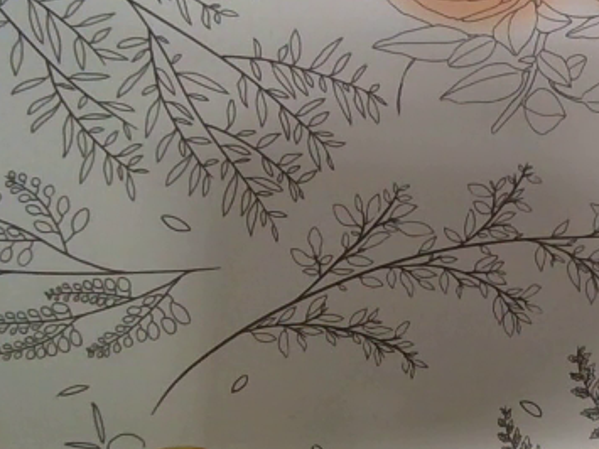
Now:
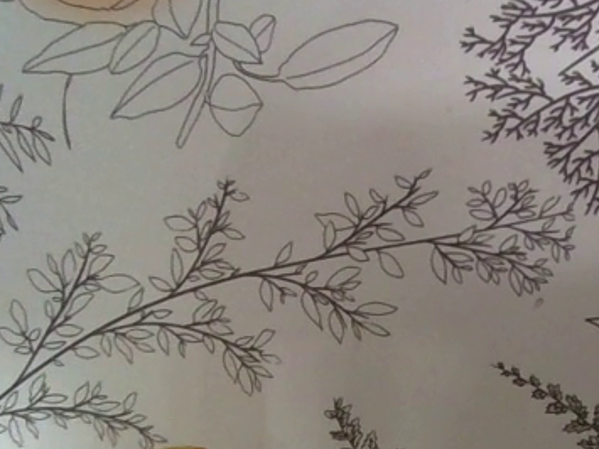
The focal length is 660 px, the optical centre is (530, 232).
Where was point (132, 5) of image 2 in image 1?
[478, 21]
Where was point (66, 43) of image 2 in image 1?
[416, 34]
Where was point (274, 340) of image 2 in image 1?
[539, 293]
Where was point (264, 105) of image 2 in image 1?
[566, 117]
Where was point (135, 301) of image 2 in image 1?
[427, 245]
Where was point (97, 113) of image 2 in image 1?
[429, 93]
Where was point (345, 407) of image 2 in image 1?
[585, 354]
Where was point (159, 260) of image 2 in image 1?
[456, 216]
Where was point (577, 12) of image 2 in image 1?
out of view
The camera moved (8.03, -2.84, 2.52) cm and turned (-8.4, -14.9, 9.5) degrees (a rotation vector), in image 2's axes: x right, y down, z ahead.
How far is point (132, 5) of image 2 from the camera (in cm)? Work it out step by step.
Same point in image 1: (478, 21)
Lens distortion: small
Without the rotation = (478, 21) rotated by (8.4, 14.9, -9.5) degrees = (607, -96)
Parallax in x = 607 - 132 = 475 px
Pixels from centre = 607 - 530 = 77 px
Depth = (focal length × move right - pixels from centre × move ahead) / parallax = (660 × 8.03 - 77 × 2.52) / 475 = (5299.8 - 194.04) / 475 = 5105.76 / 475 = 10.7 cm
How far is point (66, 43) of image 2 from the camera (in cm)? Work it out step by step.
Same point in image 1: (416, 34)
Lens distortion: too large to triangulate
Depth ≈ 10.8 cm
